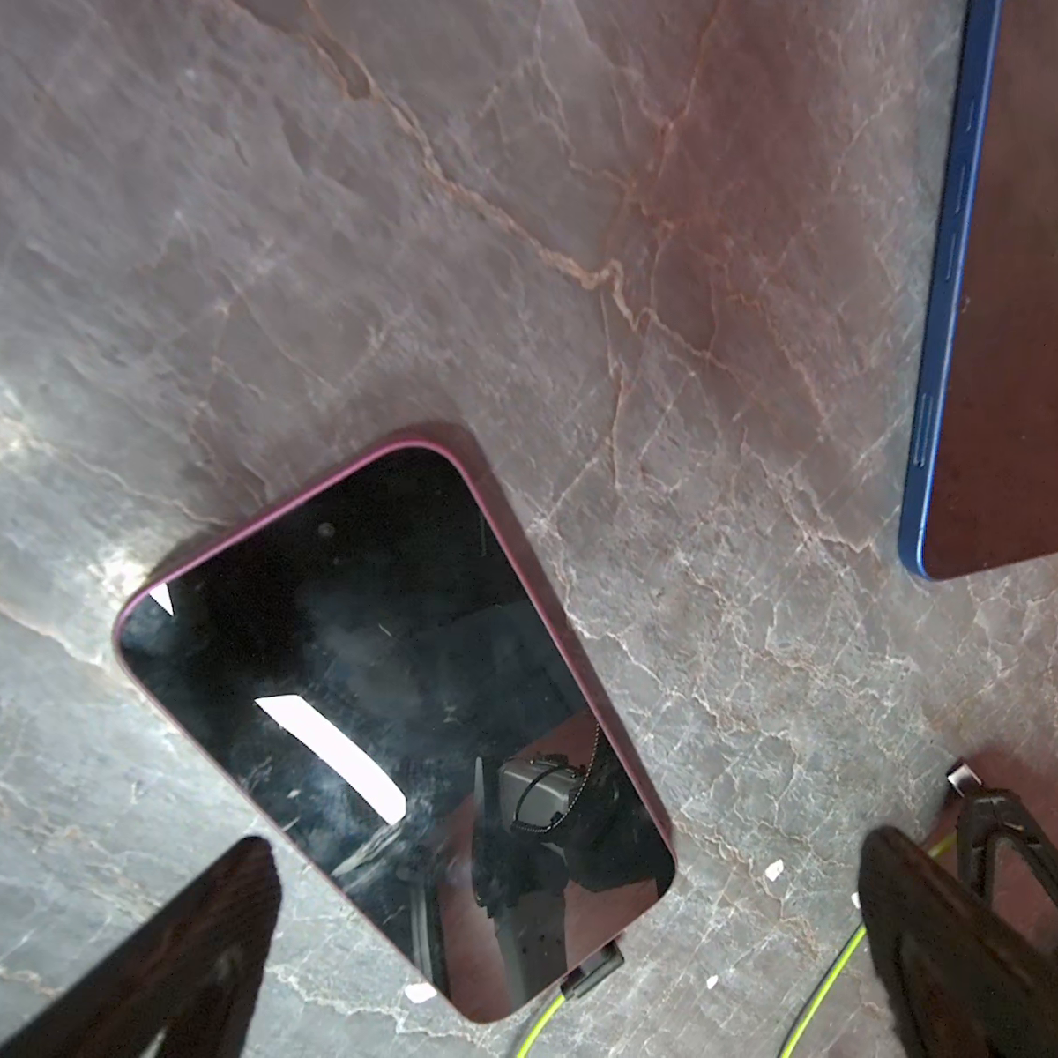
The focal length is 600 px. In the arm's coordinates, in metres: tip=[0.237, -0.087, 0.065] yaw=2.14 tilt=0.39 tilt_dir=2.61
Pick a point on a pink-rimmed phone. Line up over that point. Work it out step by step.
Pink-rimmed phone: pixel (390, 696)
Going straight down, the gripper lands at: (501, 696)
Offset right in the image ≈ -0.024 m
Offset up in the image ≈ 0.005 m
Image right, in the arm's axes = (cos(yaw), sin(yaw)) = (cos(2.14), sin(2.14)) = (-0.539, 0.842)
Image up, in the arm's axes = (-sin(yaw), cos(yaw)) = (-0.842, -0.539)
Move = offset right × image right + offset up × image up = -0.024 × (-0.539, 0.842) + 0.005 × (-0.842, -0.539) = (0.009, -0.023) m
Goal = tip + move = (0.237, -0.087) + (0.009, -0.023) = (0.246, -0.110) m
Distance to move = √(0.009² + (-0.023)²) = 0.025 m
Lined up already (within 0.02 m)? 0.025 ≥ 0.02, so no
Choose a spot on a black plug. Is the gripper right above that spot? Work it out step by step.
Black plug: pixel (592, 972)
Going straight down, the gripper lands at: (501, 696)
Offset right in the image ≈ 0.025 m
Offset up in the image ≈ -0.095 m
Image right, in the arm's axes = (cos(yaw), sin(yaw)) = (cos(2.14), sin(2.14)) = (-0.539, 0.842)
Image up, in the arm's axes = (-sin(yaw), cos(yaw)) = (-0.842, -0.539)
Move = offset right × image right + offset up × image up = 0.025 × (-0.539, 0.842) + (-0.095) × (-0.842, -0.539) = (0.067, 0.072) m
Goal = tip + move = (0.237, -0.087) + (0.067, 0.072) = (0.304, -0.015) m
Distance to move = √(0.067² + 0.072²) = 0.098 m
Lined up (within 0.02 m)? 0.098 ≥ 0.02, so no
